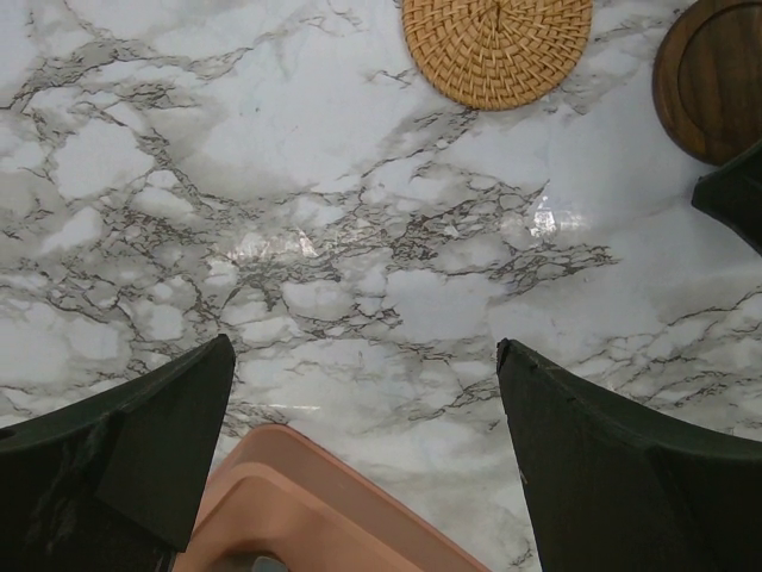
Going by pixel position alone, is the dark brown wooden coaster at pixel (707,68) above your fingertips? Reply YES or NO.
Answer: YES.
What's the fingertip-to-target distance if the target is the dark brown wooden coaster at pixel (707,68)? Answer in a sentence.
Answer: From the fingertips, the distance to the dark brown wooden coaster at pixel (707,68) comes to 23.4 cm.
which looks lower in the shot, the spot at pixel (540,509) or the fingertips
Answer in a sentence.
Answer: The spot at pixel (540,509) is lower in the shot.
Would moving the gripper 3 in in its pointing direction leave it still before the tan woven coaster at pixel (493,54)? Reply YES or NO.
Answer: YES.
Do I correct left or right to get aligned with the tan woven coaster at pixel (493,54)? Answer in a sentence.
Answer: The side of the gripper that the tan woven coaster at pixel (493,54) is on is the right.
